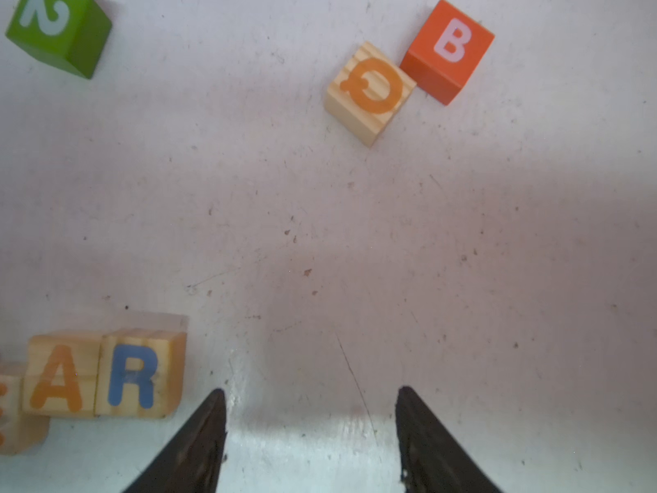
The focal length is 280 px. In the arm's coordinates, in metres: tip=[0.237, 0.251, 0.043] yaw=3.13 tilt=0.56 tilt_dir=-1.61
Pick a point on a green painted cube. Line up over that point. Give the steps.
Green painted cube: pixel (58, 29)
Spot straight below the gripper: (315, 368)
Gap right in the picture ≈ -0.119 m
Gap up in the picture ≈ 0.145 m
Picture right, in the arm's axes = (cos(yaw), sin(yaw)) = (cos(3.13), sin(3.13)) = (-1.000, 0.012)
Picture up, in the arm's axes = (-sin(yaw), cos(yaw)) = (-0.012, -1.000)
Move = gap right × picture right + gap up × picture up = -0.119 × (-1.000, 0.012) + 0.145 × (-0.012, -1.000) = (0.117, -0.146) m
New position = tip + move = (0.237, 0.251) + (0.117, -0.146) = (0.354, 0.105) m
Length of the move = √(0.117² + (-0.146)²) = 0.187 m
Lined up before the move (within 0.02 m)? 0.187 ≥ 0.02, so no
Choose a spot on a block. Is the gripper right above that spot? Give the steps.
Block: pixel (370, 89)
Spot straight below the gripper: (315, 368)
Gap right in the picture ≈ 0.025 m
Gap up in the picture ≈ 0.119 m
Picture right, in the arm's axes = (cos(yaw), sin(yaw)) = (cos(3.13), sin(3.13)) = (-1.000, 0.012)
Picture up, in the arm's axes = (-sin(yaw), cos(yaw)) = (-0.012, -1.000)
Move = gap right × picture right + gap up × picture up = 0.025 × (-1.000, 0.012) + 0.119 × (-0.012, -1.000) = (-0.026, -0.119) m
New position = tip + move = (0.237, 0.251) + (-0.026, -0.119) = (0.211, 0.132) m
Length of the move = √((-0.026)² + (-0.119)²) = 0.122 m
Lined up (within 0.02 m)? 0.122 ≥ 0.02, so no
